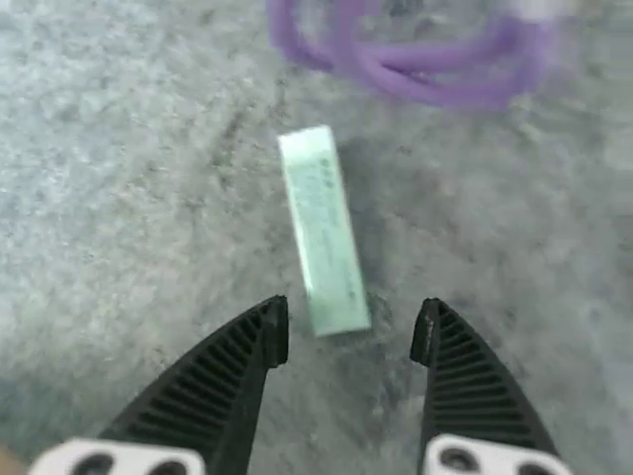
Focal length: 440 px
depth to the surface at x=181, y=439 = 80 millimeters
the surface at x=238, y=427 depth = 92 millimeters
the surface at x=238, y=427 / the surface at x=318, y=289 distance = 49 millimeters
